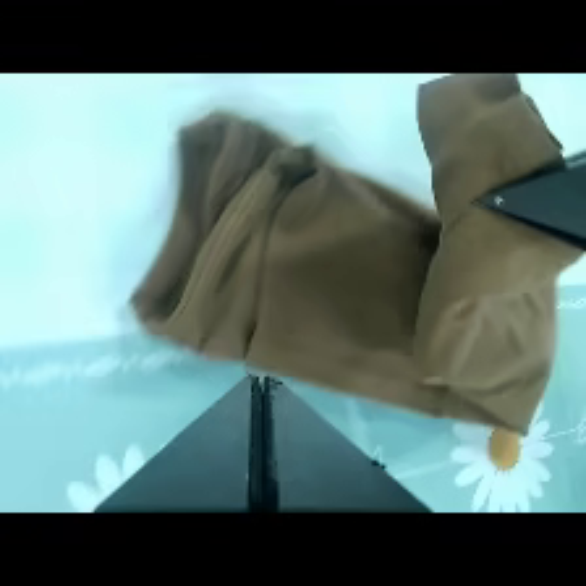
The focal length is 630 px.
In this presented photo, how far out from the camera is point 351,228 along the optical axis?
18.43 inches

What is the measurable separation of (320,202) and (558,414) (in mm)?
299

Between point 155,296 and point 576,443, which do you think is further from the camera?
point 576,443

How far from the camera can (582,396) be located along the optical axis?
1.898 feet

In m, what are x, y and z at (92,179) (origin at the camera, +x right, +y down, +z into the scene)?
(-0.112, -0.077, 0.390)

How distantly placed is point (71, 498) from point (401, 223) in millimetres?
307

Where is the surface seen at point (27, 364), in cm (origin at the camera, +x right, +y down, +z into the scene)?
(-14.2, 3.6, 36.2)

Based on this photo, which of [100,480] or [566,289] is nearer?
[100,480]

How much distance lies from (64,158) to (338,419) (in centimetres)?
25.6

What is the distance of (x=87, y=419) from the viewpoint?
37.4cm

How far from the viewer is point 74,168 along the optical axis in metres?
0.386

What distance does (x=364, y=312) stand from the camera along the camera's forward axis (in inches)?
18.34

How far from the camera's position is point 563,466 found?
55.9cm

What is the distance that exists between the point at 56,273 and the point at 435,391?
0.290 meters

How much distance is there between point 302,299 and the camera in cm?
44.4

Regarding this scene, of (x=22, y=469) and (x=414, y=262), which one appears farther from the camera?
(x=414, y=262)

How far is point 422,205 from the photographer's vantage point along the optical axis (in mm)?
510

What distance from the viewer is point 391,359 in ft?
1.550

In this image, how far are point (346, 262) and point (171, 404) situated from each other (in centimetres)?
16.4

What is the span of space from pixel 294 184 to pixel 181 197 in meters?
0.087

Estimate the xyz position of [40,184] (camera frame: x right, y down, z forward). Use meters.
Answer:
(-0.139, -0.071, 0.376)
